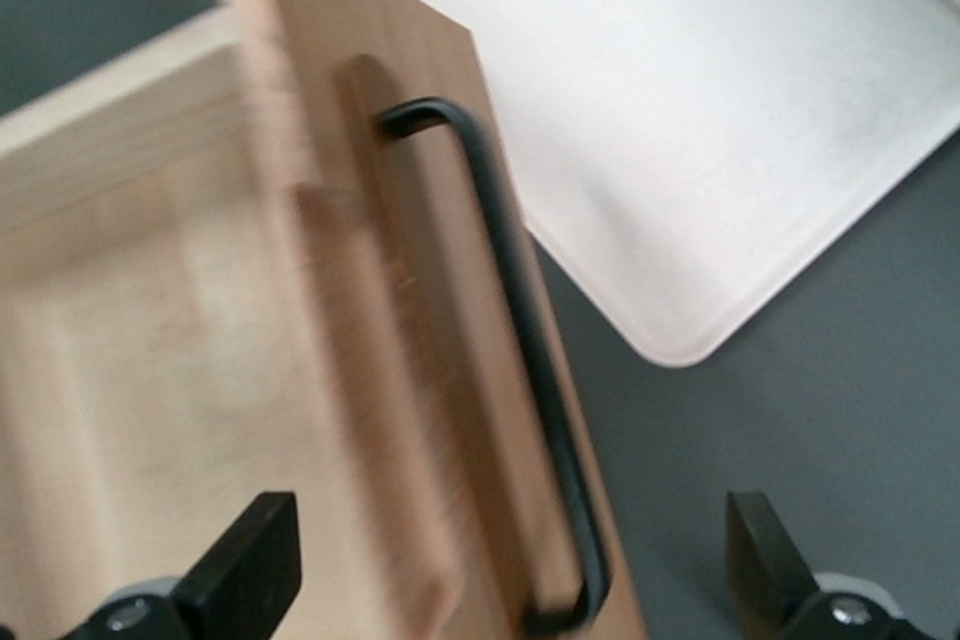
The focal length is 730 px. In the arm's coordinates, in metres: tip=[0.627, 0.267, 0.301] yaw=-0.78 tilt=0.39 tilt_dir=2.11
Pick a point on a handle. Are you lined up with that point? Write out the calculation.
Handle: at (533, 366)
Spot straight below the gripper: (727, 322)
Error right in the picture ≈ -0.015 m
Error up in the picture ≈ 0.020 m, after correcting for the viewing angle (in raw pixels, the point is below the landing spot)
Picture right, in the arm's axes = (cos(yaw), sin(yaw)) = (cos(-0.78), sin(-0.78)) = (0.711, -0.703)
Picture up, in the arm's axes = (-sin(yaw), cos(yaw)) = (0.703, 0.711)
Move = error right × picture right + error up × picture up = -0.015 × (0.711, -0.703) + 0.020 × (0.703, 0.711) = (0.003, 0.025) m
Target = tip + move = (0.627, 0.267) + (0.003, 0.025) = (0.630, 0.292) m
Length of the move = √(0.003² + 0.025²) = 0.025 m
Lined up (within 0.02 m)? 0.025 ≥ 0.02, so no
